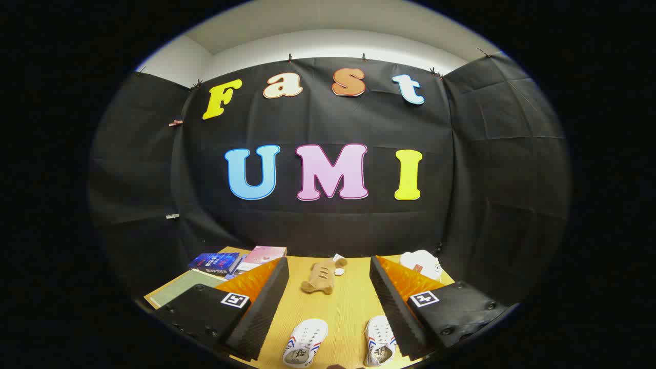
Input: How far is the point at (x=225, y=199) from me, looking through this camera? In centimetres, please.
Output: ~86.9 centimetres
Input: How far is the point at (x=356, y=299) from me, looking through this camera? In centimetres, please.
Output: ~46.2 centimetres
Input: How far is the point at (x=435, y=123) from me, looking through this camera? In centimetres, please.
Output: ~82.9 centimetres
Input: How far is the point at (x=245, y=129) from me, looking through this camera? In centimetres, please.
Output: ~83.2 centimetres
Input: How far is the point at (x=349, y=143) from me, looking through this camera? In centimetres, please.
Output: ~84.0 centimetres
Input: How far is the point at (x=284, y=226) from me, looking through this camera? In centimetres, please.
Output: ~87.6 centimetres
